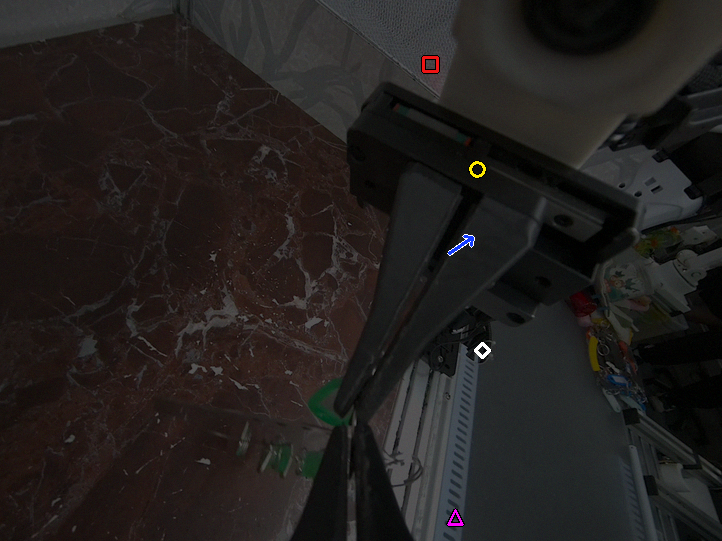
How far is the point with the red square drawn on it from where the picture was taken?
53.0 centimeters

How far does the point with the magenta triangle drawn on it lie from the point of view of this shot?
38.6 centimeters

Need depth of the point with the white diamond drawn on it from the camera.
54.7 centimeters

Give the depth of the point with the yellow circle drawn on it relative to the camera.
10.1 centimeters

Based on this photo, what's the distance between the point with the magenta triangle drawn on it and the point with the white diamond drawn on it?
24.4 centimeters

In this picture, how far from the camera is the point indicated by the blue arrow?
9.5 centimeters

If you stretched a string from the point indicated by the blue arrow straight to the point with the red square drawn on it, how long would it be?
55.1 centimeters

